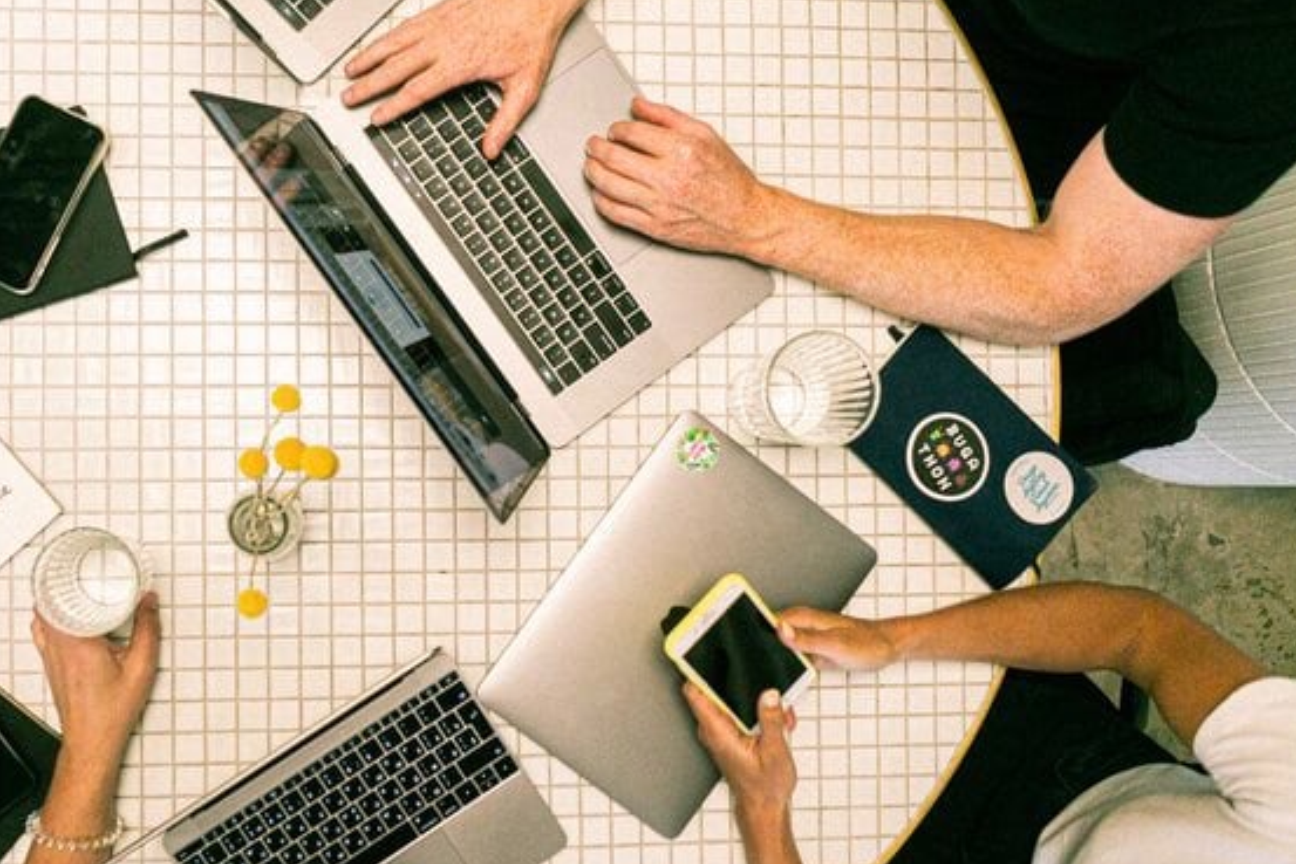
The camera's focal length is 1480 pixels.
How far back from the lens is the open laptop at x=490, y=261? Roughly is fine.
From the look of it, the open laptop at x=490, y=261 is 4ft from the camera.
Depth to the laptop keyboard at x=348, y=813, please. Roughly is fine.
The camera sees the laptop keyboard at x=348, y=813 at a depth of 4ft.
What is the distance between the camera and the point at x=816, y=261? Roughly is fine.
The distance from the camera to the point at x=816, y=261 comes out to 4ft.
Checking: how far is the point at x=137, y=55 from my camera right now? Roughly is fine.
The point at x=137, y=55 is at a depth of 4ft.
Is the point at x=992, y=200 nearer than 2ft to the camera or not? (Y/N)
N.
